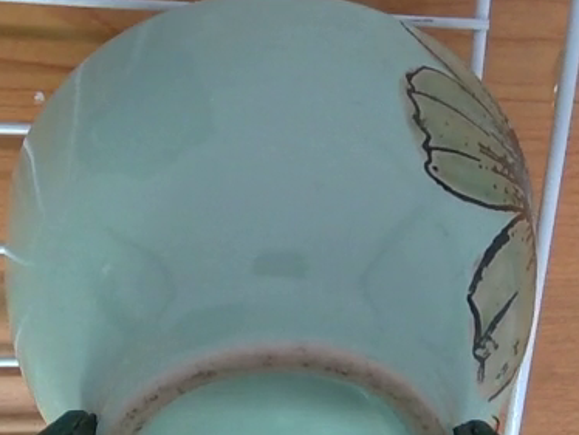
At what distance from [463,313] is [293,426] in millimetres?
30

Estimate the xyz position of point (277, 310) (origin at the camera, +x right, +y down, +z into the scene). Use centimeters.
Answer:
(-0.2, 1.2, 7.8)

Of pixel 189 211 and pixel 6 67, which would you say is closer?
pixel 189 211

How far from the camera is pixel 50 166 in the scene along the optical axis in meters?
0.101

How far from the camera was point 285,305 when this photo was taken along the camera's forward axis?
0.079 meters

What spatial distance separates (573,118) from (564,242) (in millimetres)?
40

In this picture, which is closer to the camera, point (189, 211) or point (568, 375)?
point (189, 211)

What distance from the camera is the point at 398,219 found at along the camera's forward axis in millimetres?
87

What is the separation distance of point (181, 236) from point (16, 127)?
0.345 ft

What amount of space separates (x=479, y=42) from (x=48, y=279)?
0.460 ft

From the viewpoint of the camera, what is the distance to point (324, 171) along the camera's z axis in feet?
0.285

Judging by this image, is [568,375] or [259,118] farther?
[568,375]

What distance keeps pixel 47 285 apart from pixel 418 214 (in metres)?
0.059

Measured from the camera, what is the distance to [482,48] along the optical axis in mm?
180

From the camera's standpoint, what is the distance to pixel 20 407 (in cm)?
18.3

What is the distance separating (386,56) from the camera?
10.1 cm

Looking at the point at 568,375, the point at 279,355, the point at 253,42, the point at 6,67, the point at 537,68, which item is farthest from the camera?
the point at 568,375

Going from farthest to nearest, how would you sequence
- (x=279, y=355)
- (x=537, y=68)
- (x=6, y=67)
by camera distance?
1. (x=537, y=68)
2. (x=6, y=67)
3. (x=279, y=355)

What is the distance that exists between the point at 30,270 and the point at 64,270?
10 millimetres

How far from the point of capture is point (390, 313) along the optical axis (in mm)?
83

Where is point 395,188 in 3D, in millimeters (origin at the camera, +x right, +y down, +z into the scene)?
(15, -4, 89)

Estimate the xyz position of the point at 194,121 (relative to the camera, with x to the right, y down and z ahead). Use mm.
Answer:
(-14, -14, 91)

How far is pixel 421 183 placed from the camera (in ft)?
0.298
